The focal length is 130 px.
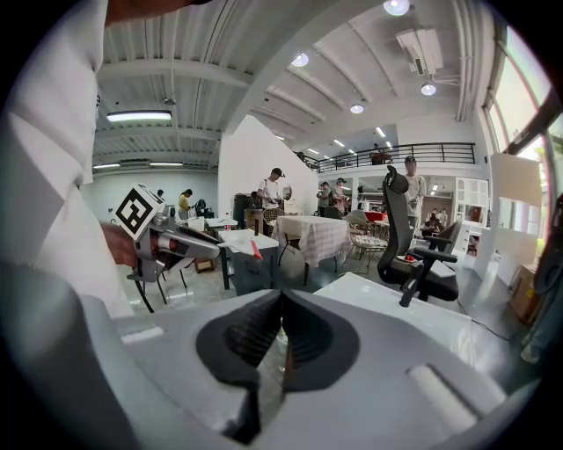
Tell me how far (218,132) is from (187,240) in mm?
3771

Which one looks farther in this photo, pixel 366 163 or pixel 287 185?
pixel 366 163

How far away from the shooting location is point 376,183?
18.566 feet

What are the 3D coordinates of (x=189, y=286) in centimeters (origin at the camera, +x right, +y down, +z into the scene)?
(-132.1, 86.6, 158.3)

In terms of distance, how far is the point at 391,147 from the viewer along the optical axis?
4.257 m

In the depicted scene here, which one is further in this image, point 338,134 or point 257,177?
point 338,134

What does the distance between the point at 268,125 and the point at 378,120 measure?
203.59 inches

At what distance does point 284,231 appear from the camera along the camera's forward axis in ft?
5.133

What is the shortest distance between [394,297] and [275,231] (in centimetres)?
141.2

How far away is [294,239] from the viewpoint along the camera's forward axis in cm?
171.3

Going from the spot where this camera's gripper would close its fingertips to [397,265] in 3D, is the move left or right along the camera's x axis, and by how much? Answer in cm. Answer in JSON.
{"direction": "right", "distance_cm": 76.1}

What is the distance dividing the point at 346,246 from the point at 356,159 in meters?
6.383

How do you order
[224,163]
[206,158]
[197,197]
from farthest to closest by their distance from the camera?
[197,197]
[206,158]
[224,163]

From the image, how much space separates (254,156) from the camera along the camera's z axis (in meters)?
3.330

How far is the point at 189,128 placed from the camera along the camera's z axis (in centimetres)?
236.2

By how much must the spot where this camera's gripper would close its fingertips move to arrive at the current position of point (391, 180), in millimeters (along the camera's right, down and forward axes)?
(752, -359, 624)

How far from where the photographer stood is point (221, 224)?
2.167 meters

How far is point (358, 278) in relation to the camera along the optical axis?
23.44 inches

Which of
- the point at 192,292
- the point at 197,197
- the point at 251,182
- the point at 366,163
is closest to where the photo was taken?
the point at 192,292

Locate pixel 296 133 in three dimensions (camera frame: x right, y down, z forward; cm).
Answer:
(79.9, -504.4, 639.9)

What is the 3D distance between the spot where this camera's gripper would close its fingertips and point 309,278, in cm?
151.3

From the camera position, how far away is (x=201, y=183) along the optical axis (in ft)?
15.846

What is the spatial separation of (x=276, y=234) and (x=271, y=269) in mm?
579

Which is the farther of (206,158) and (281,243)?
(206,158)

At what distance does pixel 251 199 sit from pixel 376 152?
20.450ft

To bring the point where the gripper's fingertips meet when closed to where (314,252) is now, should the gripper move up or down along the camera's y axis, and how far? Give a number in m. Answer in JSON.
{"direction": "down", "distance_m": 0.198}

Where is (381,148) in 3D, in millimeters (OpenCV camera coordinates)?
(4480, -3509, 4708)
